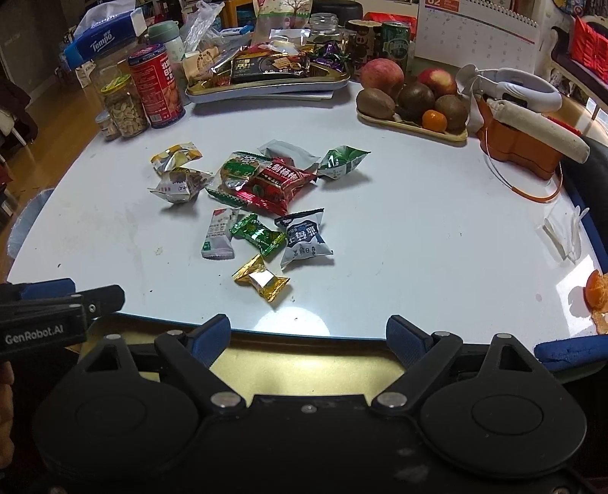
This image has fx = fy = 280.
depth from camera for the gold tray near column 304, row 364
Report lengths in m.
0.220 m
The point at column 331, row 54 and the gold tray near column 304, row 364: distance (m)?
0.527 m
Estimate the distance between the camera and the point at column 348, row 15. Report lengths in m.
1.250 m
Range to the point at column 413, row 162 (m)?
0.365 m
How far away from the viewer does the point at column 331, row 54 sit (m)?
0.455 m
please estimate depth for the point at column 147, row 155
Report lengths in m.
0.405 m
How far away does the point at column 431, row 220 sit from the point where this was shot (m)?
0.308 m
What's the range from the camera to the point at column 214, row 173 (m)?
0.365 m
